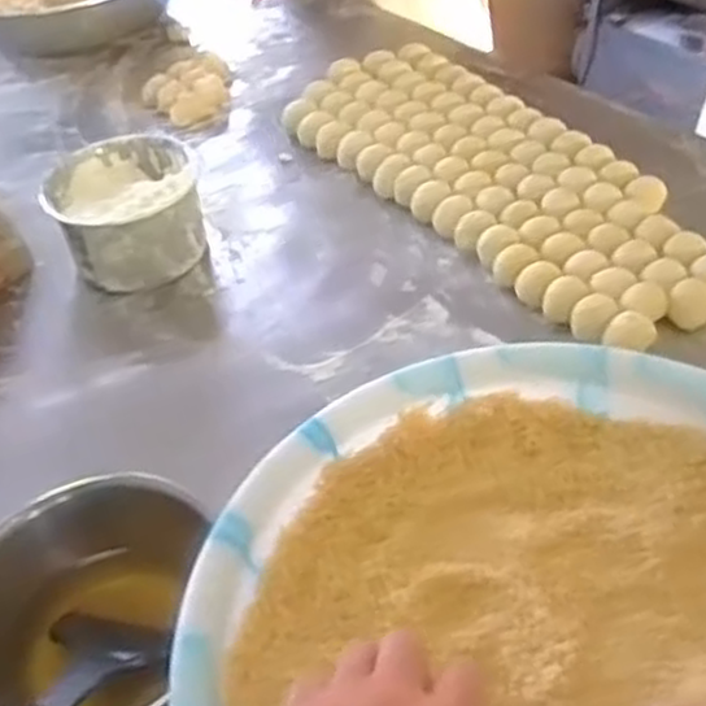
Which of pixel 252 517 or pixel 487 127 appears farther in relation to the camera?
pixel 487 127

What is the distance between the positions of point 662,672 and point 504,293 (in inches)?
16.20

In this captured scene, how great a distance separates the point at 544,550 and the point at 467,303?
0.33 m

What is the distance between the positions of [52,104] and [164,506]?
0.72m

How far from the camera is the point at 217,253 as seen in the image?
94.7 centimetres

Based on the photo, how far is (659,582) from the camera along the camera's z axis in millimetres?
551

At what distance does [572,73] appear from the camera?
2430 mm

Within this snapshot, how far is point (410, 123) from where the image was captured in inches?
40.85

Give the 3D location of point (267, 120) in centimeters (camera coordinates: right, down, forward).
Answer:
(-10.3, -28.2, 113.1)

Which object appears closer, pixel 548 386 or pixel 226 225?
pixel 548 386

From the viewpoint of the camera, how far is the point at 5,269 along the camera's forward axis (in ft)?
3.00

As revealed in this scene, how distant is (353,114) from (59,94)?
1.343ft

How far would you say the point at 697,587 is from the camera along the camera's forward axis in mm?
548

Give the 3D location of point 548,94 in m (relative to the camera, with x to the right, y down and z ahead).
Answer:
(0.228, -0.302, 1.086)

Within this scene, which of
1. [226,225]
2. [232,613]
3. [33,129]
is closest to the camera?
[232,613]

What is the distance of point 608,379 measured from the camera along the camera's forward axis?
625 mm

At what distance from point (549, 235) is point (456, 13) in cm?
59.5

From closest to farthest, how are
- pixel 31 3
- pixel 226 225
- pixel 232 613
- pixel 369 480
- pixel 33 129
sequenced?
pixel 232 613
pixel 369 480
pixel 226 225
pixel 33 129
pixel 31 3

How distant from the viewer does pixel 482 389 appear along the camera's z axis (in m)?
0.64

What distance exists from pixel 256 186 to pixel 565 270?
37.0 cm

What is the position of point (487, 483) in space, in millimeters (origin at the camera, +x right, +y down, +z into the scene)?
(87, 84, 614)

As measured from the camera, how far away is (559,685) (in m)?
0.51

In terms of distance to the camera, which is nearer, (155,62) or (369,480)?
(369,480)
